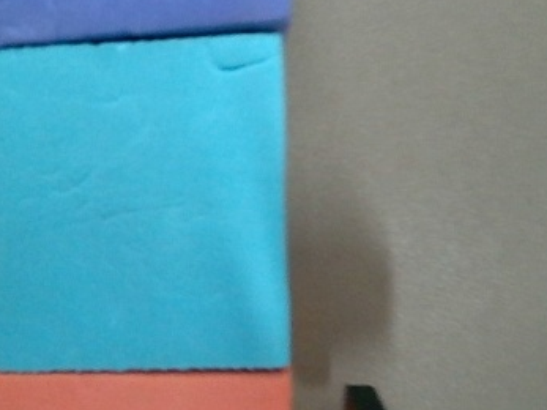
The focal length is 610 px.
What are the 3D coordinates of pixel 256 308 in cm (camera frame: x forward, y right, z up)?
(11.2, -0.3, -1.9)

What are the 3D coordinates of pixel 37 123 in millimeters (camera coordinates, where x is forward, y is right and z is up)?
(105, -42, 14)

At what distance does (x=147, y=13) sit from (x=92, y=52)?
0.012 meters

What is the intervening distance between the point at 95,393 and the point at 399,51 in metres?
0.111

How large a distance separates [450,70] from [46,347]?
0.119 meters

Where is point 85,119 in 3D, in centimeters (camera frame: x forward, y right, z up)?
(10.6, -3.3, 1.5)

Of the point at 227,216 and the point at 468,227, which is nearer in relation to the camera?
the point at 227,216

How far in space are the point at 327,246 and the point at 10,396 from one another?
89mm

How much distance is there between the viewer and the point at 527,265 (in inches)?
6.75

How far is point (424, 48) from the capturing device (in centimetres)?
16.1

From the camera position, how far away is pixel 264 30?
4.15 inches

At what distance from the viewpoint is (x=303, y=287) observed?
0.171 meters

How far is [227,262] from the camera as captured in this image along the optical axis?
110 millimetres

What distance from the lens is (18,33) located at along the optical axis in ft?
0.337

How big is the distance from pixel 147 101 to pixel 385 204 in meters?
0.083

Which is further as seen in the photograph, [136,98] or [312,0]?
[312,0]

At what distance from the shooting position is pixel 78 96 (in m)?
0.105

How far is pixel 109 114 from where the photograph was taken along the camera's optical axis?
0.106 meters

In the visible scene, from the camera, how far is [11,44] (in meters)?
0.103

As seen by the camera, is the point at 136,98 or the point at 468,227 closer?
the point at 136,98

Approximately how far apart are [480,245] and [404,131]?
0.122 ft
